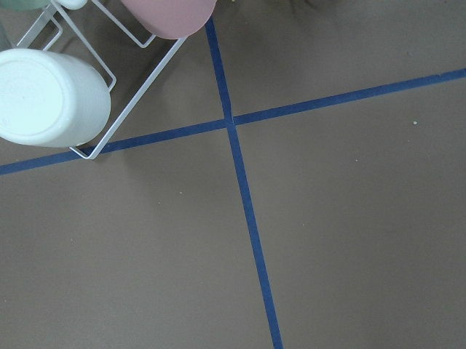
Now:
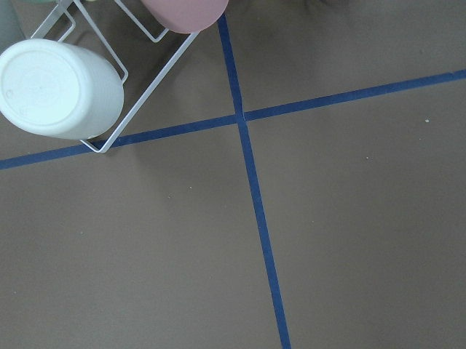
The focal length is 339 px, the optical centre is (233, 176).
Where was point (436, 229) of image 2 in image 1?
[426, 230]
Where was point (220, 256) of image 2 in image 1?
[212, 261]
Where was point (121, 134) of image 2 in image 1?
[110, 140]
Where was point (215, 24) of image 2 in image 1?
[203, 29]
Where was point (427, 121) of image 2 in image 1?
[415, 123]
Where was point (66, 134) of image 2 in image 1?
[51, 143]
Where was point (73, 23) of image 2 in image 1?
[60, 30]
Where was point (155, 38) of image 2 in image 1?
[143, 44]
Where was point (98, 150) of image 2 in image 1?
[87, 156]
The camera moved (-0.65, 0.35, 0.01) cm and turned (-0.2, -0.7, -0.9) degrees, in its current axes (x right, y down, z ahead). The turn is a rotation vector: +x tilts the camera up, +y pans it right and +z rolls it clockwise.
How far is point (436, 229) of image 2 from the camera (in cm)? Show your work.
Match in image 1: (426, 230)
Lens distortion: small
With the camera's turn undone = (426, 230) rotated by (0.2, 0.7, 0.9) degrees = (431, 232)
Parallax in x = 431 - 436 = -5 px, too small to triangulate
Estimated depth ≈ 36.5 cm
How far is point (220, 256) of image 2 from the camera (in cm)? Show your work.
Match in image 1: (212, 261)
Lens distortion: small
With the camera's turn undone = (212, 261) rotated by (0.2, 0.7, 0.9) degrees = (215, 259)
Parallax in x = 215 - 220 = -5 px, too small to triangulate
Estimated depth ≈ 36.2 cm
